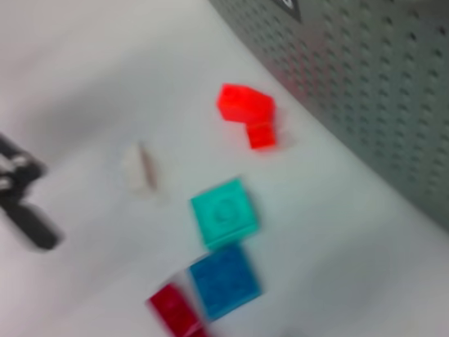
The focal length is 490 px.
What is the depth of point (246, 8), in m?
0.27
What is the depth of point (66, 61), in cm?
36.9
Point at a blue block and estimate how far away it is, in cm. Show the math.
Position in the image: (224, 280)
Edge pixels: (211, 253), (236, 308)
Size in pixels = √((236 - 211)² + (308 - 253)²) = 60 px
Actual size ≈ 3.3 cm
Distance from the camera = focal length · actual size / size in pixels = 490 · 3.3 / 60 = 26.9 cm
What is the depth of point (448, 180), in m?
0.21
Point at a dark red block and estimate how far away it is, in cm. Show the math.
Position in the image: (169, 304)
Edge pixels: (159, 290), (191, 334)
Size in pixels = √((191 - 159)² + (334 - 290)²) = 54 px
Actual size ≈ 2.9 cm
Distance from the camera = focal length · actual size / size in pixels = 490 · 2.9 / 54 = 26.3 cm
